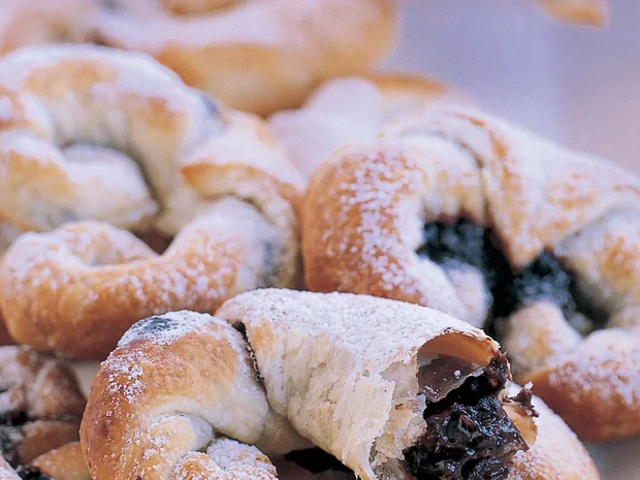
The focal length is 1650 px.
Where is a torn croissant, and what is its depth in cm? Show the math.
Pixel: (297, 397)
Edges: (81, 432), (526, 391)
Apparent span = sqrt((526 - 81)^2 + (432 - 391)^2) = 447 px
Physical span ≈ 8.5 cm
Depth = focal length * physical span / apparent span = 1650 * 8.5 / 447 = 31.4 cm
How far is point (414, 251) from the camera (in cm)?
36.0
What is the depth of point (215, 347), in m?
0.320
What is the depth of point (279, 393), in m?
0.326
